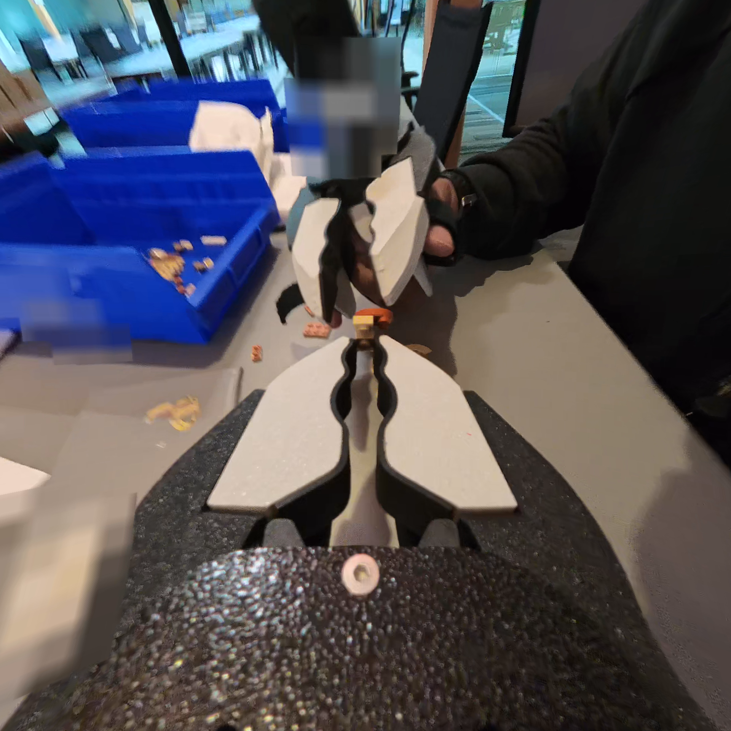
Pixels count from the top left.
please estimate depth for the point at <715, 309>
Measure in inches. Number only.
7.2

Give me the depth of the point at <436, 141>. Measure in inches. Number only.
32.3

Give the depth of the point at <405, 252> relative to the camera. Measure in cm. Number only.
13.7

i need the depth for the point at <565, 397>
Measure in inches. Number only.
8.9

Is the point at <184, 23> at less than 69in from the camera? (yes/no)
No

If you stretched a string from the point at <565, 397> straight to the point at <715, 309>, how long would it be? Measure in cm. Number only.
9.4

